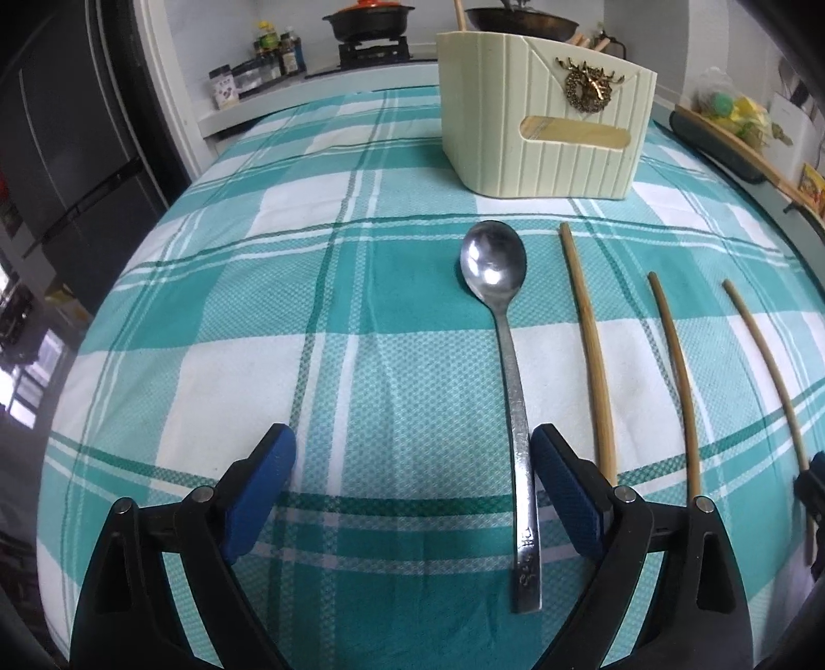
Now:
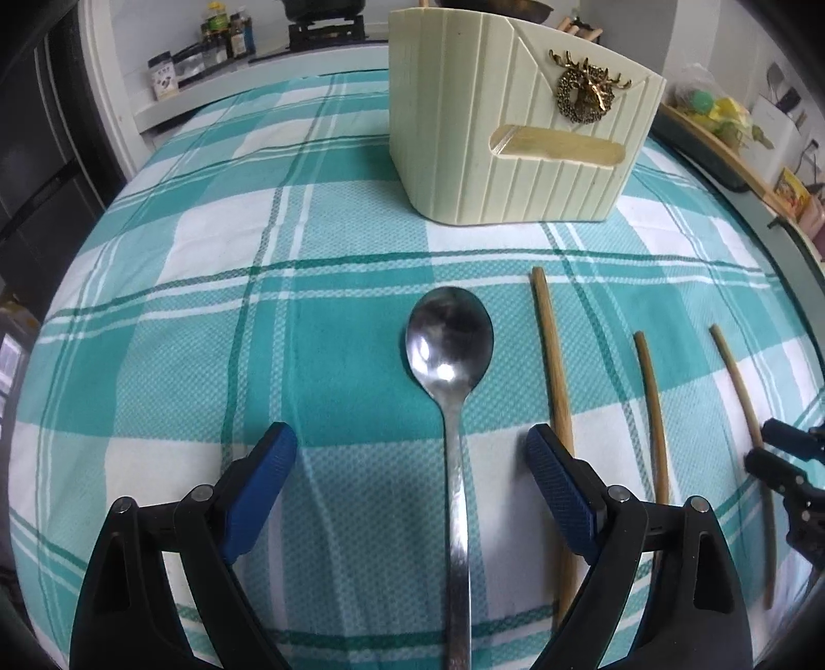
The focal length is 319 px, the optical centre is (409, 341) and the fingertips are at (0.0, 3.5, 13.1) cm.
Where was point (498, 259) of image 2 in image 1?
[532, 218]
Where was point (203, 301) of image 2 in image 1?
[292, 246]
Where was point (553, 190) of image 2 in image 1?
[574, 170]
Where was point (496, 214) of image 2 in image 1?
[530, 188]
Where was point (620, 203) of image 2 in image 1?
[637, 187]
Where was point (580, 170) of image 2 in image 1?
[595, 153]
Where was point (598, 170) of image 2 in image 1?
[610, 152]
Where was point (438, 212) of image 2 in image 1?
[484, 187]
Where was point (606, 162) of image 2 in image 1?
[616, 145]
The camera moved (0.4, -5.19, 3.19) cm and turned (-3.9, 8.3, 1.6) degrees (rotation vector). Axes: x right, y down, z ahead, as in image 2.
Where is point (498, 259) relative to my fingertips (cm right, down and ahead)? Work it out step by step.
Match in image 1: (532, 218)
Lens distortion: too large to triangulate
Depth ≈ 15.9 cm
Right of the camera ≈ 4.6 cm
Down from the camera ≈ -4.3 cm
Offset = (right, down, depth) − fingertips = (4.6, -4.3, 15.9) − (0.0, 3.5, 13.1) = (4.6, -7.8, 2.8) cm
If I closed now, would that point be between the fingertips? no
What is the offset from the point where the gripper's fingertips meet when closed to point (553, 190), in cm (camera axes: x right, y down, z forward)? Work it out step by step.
Match in image 1: (574, 170)
Lens distortion: too large to triangulate
Depth ≈ 16.0 cm
Right of the camera ≈ 8.5 cm
Down from the camera ≈ -8.9 cm
Offset = (right, down, depth) − fingertips = (8.5, -8.9, 16.0) − (0.0, 3.5, 13.1) = (8.5, -12.4, 2.9) cm
If I closed now, would that point be between the fingertips? no
